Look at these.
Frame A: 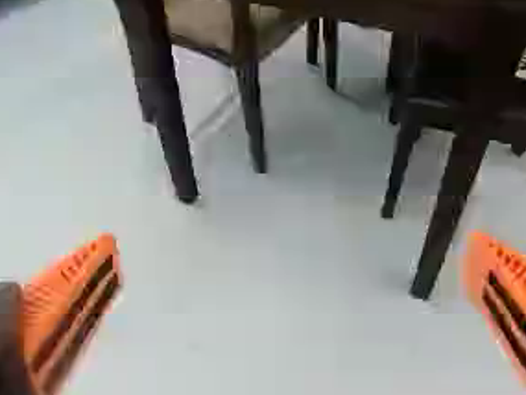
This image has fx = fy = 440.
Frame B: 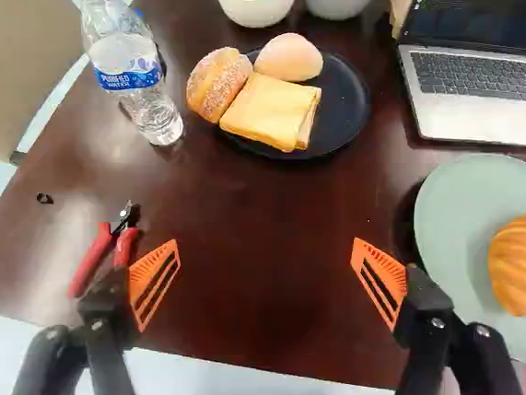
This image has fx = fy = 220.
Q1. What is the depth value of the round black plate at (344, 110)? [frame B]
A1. 0.35 m

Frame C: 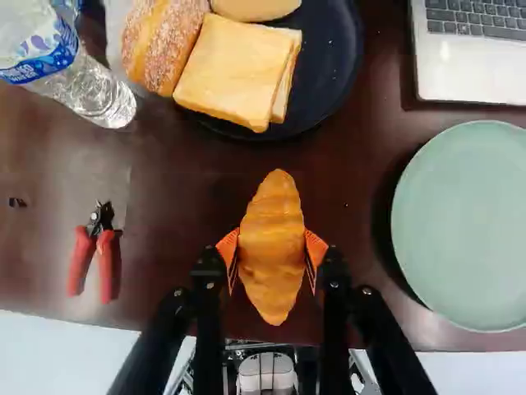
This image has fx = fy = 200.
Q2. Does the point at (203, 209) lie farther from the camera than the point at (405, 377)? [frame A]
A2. yes

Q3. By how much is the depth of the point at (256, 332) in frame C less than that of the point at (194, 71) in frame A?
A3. 1.47 m

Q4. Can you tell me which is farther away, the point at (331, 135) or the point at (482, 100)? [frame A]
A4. the point at (331, 135)

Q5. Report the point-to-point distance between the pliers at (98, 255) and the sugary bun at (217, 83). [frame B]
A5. 0.26 m

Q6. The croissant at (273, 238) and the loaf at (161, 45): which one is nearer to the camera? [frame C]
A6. the croissant

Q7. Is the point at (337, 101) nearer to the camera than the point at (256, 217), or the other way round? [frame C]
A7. the point at (256, 217)

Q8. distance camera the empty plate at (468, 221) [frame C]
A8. 0.23 m

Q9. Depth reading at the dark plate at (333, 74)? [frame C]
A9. 0.25 m

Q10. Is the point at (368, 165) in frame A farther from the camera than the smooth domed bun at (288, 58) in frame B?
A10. yes

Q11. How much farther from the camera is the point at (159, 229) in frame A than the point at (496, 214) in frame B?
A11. 0.90 m

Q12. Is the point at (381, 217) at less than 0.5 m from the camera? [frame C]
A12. yes

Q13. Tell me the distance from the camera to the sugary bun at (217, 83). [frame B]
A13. 0.29 m

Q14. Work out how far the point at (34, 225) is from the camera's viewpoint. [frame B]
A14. 0.28 m

